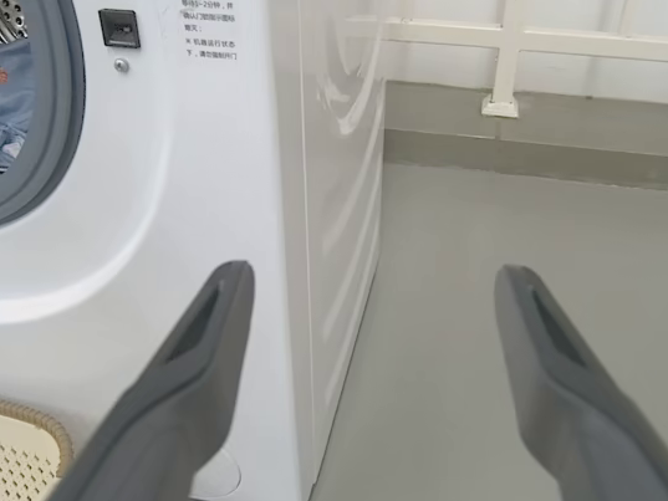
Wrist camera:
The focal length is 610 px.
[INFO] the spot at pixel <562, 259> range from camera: 35.0 inches
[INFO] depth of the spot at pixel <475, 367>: 29.0 inches
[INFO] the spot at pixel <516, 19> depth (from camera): 38.8 inches
